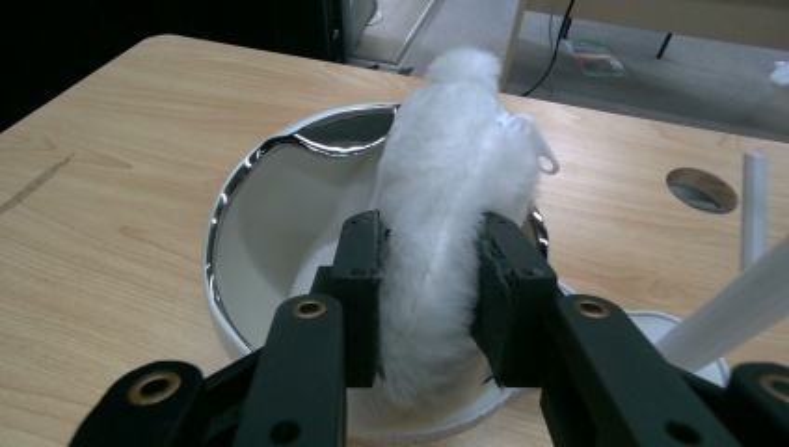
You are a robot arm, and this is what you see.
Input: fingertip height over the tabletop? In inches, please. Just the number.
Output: 4.8
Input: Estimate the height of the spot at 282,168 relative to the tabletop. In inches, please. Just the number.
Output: 4.0
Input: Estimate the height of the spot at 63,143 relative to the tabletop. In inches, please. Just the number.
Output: 0.0
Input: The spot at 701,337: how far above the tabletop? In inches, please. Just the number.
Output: 2.0
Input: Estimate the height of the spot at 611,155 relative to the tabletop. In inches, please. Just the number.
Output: 0.0
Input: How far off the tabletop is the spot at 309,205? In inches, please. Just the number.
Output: 3.2
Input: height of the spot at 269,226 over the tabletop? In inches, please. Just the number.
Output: 2.8
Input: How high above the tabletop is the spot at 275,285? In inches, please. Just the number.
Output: 1.8
